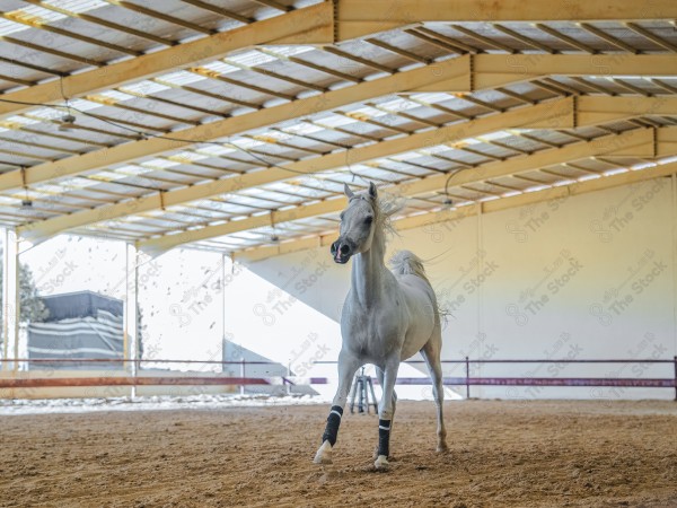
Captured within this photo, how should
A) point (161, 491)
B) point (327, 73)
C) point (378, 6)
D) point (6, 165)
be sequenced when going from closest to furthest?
point (161, 491), point (378, 6), point (327, 73), point (6, 165)

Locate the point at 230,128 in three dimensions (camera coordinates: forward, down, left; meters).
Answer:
(20.00, -2.86, 2.45)

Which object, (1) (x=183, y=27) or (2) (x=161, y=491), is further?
(1) (x=183, y=27)

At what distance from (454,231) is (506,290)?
3.07m

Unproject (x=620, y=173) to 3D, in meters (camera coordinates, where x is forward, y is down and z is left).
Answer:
(28.92, -2.65, -9.25)

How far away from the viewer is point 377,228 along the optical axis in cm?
812

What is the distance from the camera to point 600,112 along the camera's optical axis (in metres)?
21.0

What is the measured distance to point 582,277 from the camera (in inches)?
1139

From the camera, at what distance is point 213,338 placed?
37.2 meters

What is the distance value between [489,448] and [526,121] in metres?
13.4

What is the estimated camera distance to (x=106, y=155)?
21766 mm

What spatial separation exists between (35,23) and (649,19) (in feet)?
31.5

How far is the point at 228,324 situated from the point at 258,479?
30761 mm

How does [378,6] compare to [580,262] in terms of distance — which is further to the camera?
[580,262]

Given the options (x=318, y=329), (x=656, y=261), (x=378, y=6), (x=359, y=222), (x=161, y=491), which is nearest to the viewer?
(x=161, y=491)

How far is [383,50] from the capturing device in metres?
17.5

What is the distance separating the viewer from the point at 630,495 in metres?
6.32

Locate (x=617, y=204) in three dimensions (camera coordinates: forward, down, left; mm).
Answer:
(28625, -1597, -9086)

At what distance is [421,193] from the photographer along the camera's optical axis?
28438 millimetres

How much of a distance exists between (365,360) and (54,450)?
389 cm

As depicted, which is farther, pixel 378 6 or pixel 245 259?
pixel 245 259

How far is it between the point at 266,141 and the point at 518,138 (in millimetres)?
7364

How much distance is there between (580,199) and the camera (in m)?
29.5
